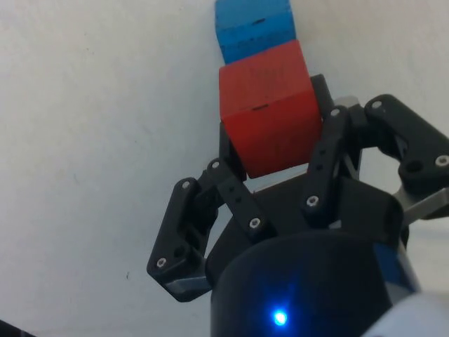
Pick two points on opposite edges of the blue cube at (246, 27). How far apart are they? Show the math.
Physical span ≈ 4.9 cm
Endpoints: (216, 33), (292, 18)
Span in the image = √((292 - 216)² + (33 - 18)²) = 77 px
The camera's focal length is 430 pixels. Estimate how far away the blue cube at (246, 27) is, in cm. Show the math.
Distance from the camera = focal length × physical span / span in the image = 430 × 4.9 / 77 = 27.4 cm
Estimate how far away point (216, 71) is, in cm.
34.6
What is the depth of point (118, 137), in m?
0.393
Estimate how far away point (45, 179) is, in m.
0.428
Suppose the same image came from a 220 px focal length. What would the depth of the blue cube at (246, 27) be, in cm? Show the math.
Distance from the camera = focal length × physical span / span in the image = 220 × 4.9 / 77 = 14.0 cm
